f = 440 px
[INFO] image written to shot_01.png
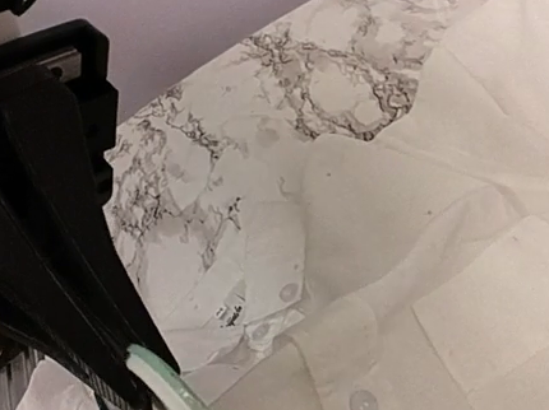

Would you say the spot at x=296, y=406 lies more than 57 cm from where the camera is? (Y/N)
N

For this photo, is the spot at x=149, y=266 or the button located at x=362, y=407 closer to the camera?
button located at x=362, y=407

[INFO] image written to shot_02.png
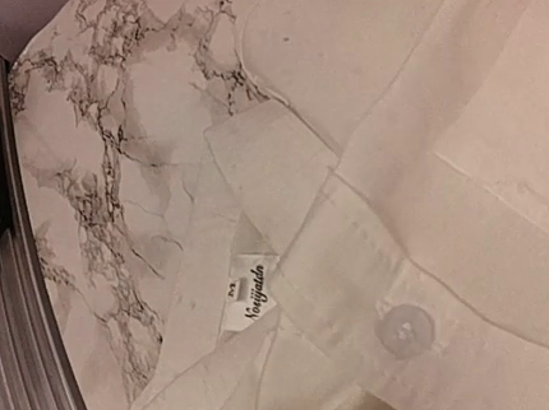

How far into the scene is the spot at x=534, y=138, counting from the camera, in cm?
10.7

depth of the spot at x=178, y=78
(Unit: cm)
27.2

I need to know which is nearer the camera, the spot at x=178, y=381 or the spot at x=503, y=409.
spot at x=503, y=409

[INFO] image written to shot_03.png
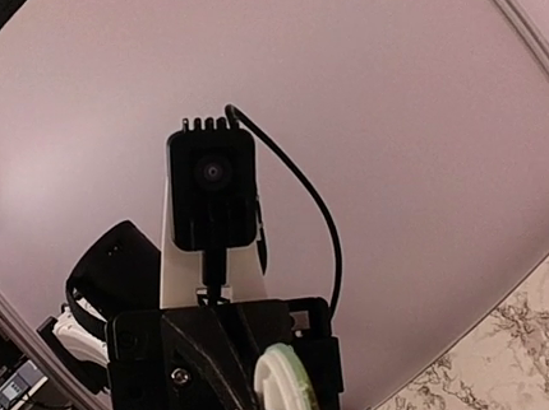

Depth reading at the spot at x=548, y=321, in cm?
50.1

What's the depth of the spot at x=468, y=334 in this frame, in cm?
62.0

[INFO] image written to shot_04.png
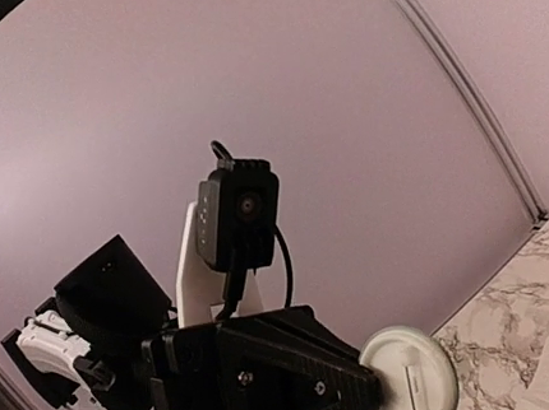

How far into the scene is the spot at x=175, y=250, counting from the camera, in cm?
71.3

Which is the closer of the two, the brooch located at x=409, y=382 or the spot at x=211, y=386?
brooch located at x=409, y=382

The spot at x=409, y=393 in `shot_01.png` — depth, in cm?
21.1

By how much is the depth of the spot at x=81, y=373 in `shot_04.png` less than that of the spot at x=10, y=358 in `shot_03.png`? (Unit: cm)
48.0

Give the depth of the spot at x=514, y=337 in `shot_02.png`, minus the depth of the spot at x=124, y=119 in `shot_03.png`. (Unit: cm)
-58.1

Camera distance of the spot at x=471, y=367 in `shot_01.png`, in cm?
20.5

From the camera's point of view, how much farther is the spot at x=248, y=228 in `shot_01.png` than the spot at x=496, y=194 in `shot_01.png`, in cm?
7.7

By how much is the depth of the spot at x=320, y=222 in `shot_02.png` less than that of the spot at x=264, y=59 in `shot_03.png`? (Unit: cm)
55.7

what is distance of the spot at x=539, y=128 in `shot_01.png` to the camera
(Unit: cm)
27.0

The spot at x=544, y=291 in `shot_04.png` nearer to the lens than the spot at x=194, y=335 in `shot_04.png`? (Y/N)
N

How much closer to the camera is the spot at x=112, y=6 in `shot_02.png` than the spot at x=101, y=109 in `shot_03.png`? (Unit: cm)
30.1

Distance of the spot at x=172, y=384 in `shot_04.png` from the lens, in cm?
18.3

